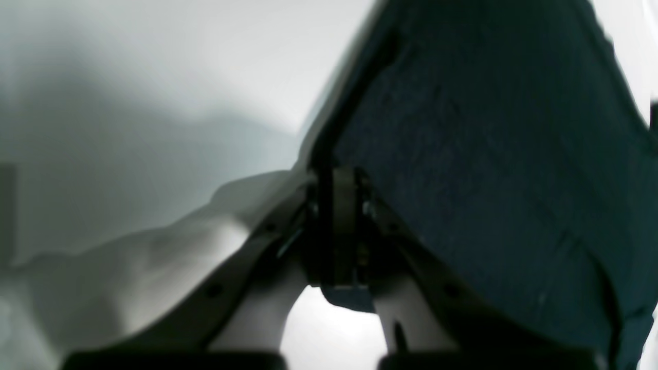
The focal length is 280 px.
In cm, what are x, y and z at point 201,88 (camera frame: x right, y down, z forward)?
(-5.4, -4.0, 11.2)

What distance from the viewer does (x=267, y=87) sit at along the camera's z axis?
0.124 m

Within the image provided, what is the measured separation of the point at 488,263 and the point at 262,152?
0.543 feet

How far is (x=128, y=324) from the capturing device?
10.4 cm

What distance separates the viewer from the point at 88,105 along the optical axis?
0.316ft

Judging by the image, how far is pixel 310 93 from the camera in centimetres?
13.4

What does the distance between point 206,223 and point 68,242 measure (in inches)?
1.75

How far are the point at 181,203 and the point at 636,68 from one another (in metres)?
0.448

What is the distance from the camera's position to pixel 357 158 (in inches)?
5.56

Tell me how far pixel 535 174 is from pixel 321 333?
18.5 cm

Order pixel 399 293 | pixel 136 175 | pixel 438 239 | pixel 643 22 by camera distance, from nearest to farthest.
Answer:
pixel 399 293
pixel 136 175
pixel 438 239
pixel 643 22

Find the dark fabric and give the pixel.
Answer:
(489, 154)

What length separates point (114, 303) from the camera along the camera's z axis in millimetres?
102

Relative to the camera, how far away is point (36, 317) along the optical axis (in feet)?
0.302

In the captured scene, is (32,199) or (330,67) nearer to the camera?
(32,199)

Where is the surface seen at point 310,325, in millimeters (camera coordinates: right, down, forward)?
(-12, 67, 136)

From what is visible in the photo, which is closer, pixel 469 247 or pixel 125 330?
pixel 125 330

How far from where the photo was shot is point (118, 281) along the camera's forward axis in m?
0.103
